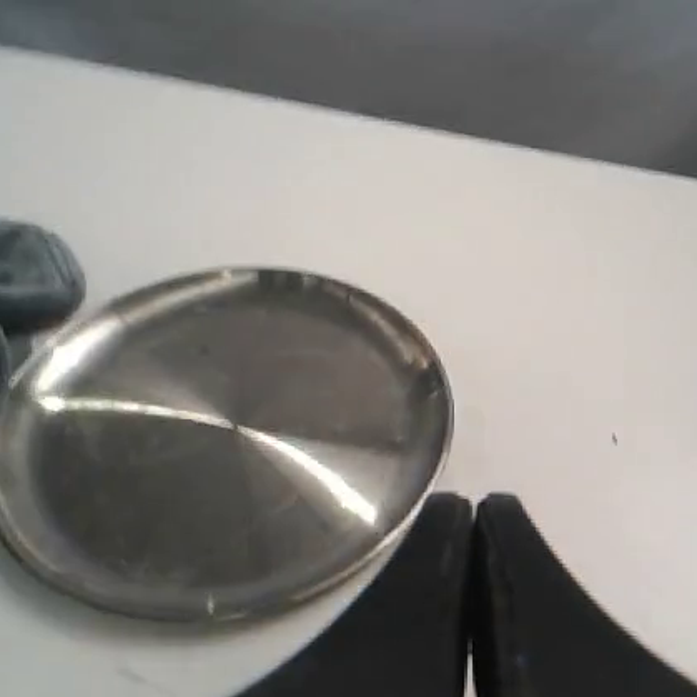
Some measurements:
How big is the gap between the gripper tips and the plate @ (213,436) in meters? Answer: Close to 0.399 metres.
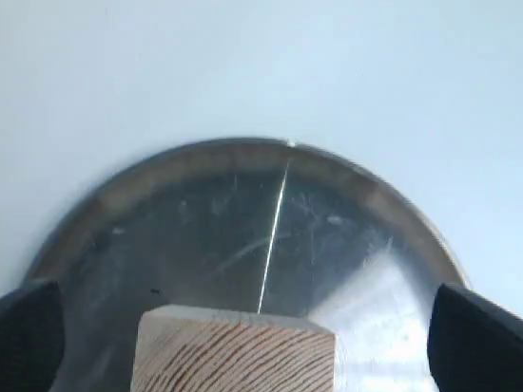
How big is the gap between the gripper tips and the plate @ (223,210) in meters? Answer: Close to 0.159 metres.
